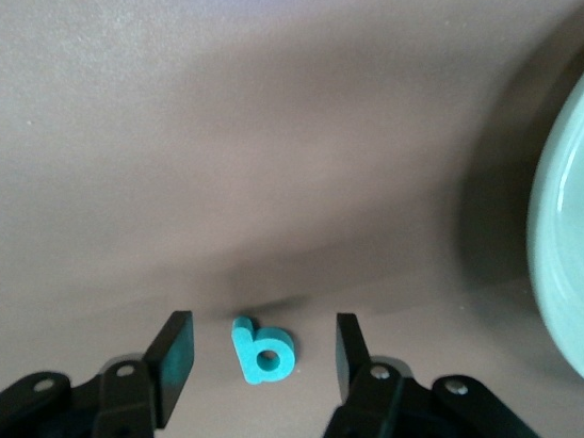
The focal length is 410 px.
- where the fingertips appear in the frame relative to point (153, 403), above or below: above
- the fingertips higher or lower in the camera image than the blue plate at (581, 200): lower
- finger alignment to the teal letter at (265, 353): 0.2 centimeters left and 1.9 centimeters down
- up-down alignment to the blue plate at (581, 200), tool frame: 5.3 centimeters up
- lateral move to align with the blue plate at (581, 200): 12.4 centimeters right
